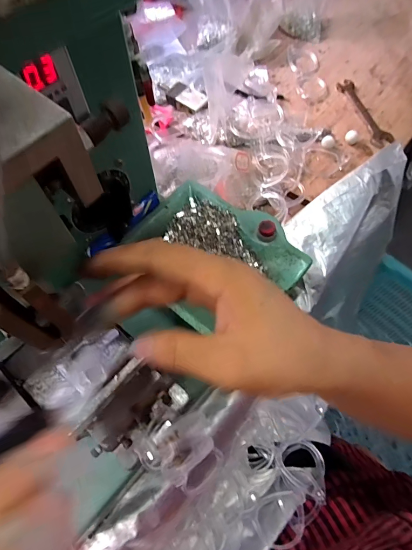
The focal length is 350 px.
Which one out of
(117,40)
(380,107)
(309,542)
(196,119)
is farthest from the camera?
(380,107)

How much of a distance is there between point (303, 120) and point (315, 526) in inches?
24.82

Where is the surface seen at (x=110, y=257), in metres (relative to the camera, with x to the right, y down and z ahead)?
(-0.052, -0.010, 0.187)

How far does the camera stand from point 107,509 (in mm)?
356

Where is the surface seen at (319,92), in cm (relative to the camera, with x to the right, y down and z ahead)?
(23.1, -37.2, 71.2)

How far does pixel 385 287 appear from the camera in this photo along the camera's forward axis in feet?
3.994

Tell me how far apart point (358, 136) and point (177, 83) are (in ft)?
1.140

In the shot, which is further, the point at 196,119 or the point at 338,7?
the point at 338,7

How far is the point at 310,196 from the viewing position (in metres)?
0.552

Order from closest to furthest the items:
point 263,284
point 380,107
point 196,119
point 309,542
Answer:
point 263,284, point 309,542, point 196,119, point 380,107

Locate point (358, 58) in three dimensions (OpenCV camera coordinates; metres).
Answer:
(0.358, -0.508, 0.824)

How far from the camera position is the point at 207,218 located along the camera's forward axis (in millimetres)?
438

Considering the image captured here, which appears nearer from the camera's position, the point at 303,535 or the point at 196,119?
the point at 303,535

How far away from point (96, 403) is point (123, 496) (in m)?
0.196

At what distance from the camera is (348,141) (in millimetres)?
630

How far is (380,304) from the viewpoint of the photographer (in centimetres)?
128.6

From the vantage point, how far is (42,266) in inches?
5.99

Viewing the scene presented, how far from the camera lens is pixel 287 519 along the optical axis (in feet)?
1.399

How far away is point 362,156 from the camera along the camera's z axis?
62.4cm

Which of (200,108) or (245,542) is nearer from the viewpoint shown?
(245,542)

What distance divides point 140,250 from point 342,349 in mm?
127

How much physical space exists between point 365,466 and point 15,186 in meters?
0.557

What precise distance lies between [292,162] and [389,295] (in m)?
0.844
